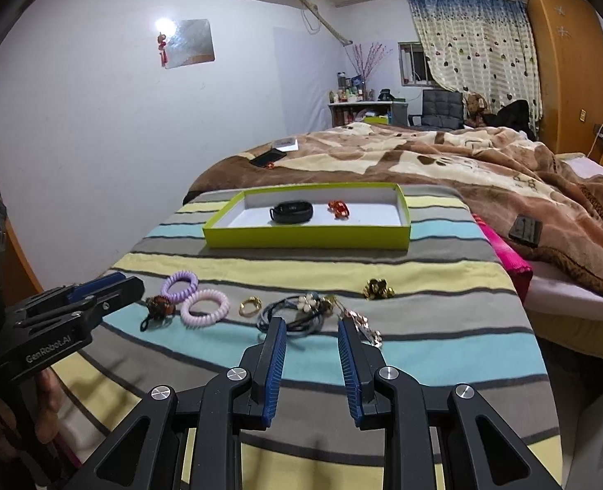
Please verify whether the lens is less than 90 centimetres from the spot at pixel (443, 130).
Nope.
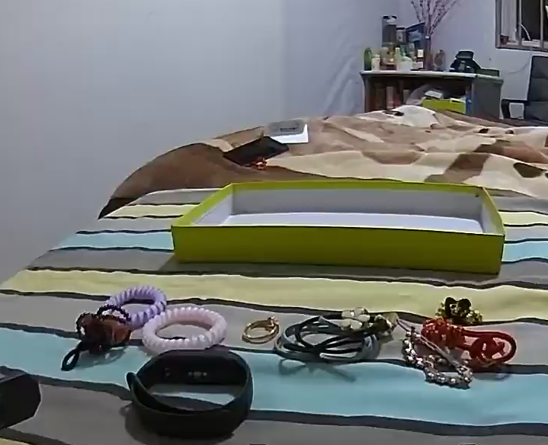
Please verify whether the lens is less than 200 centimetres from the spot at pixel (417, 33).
Nope.
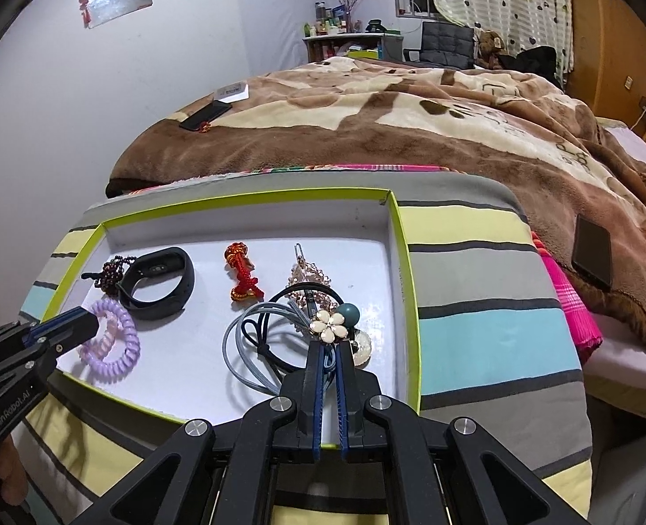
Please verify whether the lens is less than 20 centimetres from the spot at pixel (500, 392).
Yep.
